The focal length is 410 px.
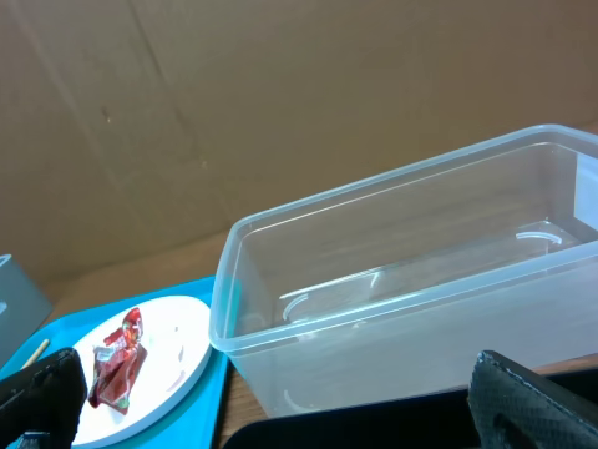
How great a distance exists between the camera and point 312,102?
573 mm

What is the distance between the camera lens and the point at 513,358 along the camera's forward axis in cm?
28.0

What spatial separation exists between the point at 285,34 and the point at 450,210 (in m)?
0.313

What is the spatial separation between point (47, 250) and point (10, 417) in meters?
0.708

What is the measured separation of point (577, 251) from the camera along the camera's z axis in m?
0.237

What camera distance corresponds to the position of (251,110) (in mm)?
574

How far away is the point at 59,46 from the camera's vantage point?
0.523m

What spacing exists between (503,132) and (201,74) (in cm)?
44.3

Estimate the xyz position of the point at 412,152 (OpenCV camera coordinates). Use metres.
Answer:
(0.169, -0.107, 0.613)

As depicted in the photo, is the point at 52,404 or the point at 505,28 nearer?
the point at 52,404

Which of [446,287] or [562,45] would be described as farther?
[562,45]

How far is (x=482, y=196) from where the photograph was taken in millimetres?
410

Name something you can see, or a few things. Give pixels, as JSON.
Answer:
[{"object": "clear tub", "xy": [442, 299]}]

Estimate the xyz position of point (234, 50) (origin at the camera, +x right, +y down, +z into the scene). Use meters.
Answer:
(-0.086, -0.234, 0.536)

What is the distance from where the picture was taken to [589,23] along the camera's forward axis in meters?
0.543

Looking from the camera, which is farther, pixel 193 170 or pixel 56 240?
pixel 56 240

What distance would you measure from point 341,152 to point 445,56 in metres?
0.187

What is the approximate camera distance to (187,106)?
56.7cm
